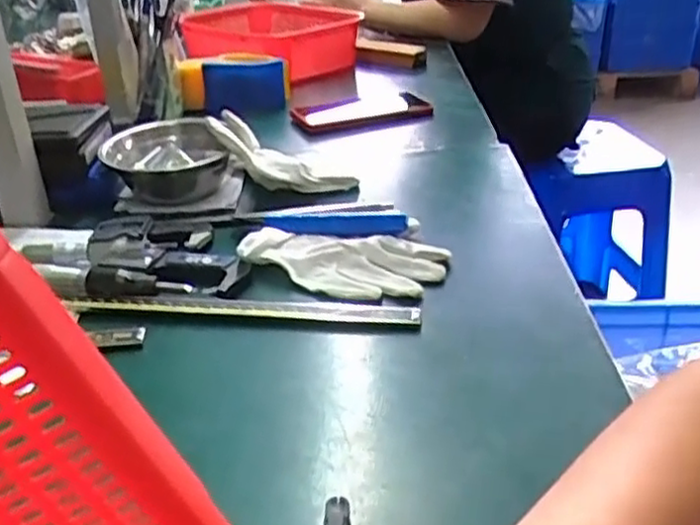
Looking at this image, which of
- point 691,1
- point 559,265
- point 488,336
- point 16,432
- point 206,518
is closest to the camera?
point 16,432

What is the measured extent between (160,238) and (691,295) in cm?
198.6

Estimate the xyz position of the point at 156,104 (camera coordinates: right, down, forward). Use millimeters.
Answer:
(-220, -180, 815)

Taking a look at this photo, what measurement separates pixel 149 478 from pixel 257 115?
593mm

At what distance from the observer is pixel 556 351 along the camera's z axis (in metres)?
0.458

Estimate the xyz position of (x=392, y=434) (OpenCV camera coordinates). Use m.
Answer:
(0.024, 0.095, 0.396)

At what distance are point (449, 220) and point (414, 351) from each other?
0.532 ft

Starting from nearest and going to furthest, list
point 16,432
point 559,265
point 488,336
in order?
1. point 16,432
2. point 488,336
3. point 559,265

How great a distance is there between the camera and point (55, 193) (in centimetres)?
61.1

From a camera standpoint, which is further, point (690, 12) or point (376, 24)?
point (690, 12)

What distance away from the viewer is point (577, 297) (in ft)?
1.613

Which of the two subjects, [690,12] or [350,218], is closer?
[350,218]

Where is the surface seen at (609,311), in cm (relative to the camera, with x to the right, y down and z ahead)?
(31.6, 6.0, 87.5)

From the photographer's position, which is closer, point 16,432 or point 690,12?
point 16,432

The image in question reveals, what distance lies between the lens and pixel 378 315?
1.562 ft

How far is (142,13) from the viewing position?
778 mm

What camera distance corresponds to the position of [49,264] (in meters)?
0.527

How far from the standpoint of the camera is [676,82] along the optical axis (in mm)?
2625

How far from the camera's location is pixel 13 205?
592 millimetres

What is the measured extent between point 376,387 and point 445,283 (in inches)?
4.89

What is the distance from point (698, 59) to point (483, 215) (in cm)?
237.2

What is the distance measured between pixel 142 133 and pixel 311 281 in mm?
247

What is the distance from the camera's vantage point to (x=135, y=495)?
26.4 cm
